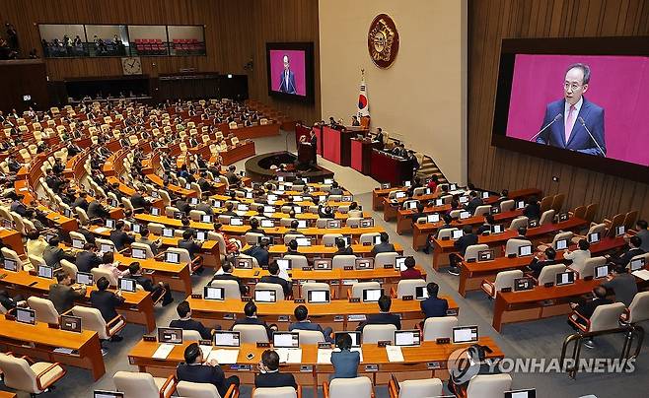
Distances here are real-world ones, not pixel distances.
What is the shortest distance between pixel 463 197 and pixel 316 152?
951 centimetres

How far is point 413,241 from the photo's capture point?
13578 millimetres

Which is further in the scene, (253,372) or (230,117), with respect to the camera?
(230,117)

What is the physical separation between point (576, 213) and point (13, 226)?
51.5 ft

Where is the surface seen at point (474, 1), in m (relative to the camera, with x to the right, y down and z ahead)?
(5.56, -7.31, 17.83)

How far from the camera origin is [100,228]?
12.9 m

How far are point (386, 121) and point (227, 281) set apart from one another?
1576 cm

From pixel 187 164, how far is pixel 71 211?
796cm

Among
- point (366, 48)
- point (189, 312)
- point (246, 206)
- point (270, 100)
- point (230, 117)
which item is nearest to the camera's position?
point (189, 312)

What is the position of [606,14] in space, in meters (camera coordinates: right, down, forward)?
(7.74, -5.08, 13.27)

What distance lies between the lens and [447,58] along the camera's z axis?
18.5 meters

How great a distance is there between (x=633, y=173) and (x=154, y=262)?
12322 millimetres

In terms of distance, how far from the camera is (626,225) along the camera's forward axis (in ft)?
41.9

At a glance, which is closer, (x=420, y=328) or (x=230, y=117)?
(x=420, y=328)

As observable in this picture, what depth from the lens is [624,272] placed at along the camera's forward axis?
953cm

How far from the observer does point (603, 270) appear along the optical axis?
31.4 ft

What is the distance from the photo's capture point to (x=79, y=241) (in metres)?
11.5

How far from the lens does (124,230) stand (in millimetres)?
12594

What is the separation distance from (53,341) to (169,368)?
1.89 metres

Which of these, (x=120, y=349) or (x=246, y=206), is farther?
(x=246, y=206)

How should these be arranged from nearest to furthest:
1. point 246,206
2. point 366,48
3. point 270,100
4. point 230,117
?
point 246,206 → point 366,48 → point 230,117 → point 270,100

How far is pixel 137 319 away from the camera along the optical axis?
9438mm

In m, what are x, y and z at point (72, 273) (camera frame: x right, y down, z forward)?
(-5.16, 1.52, 9.88)
